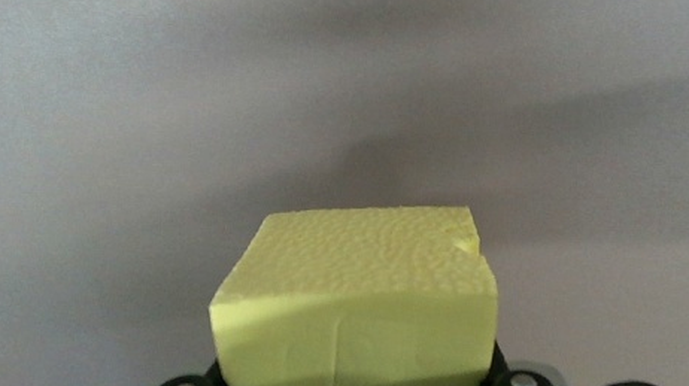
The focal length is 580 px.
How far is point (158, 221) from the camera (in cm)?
28.6
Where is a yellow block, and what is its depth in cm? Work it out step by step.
Position in the image: (354, 315)
Edges: (215, 339), (494, 339)
Size in pixels = 494 - 215 = 279 px
True size ≈ 5.7 cm
Distance from the camera = focal length * true size / size in pixels = 580 * 5.7 / 279 = 11.8 cm
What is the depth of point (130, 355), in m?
0.313
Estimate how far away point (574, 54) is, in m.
0.234
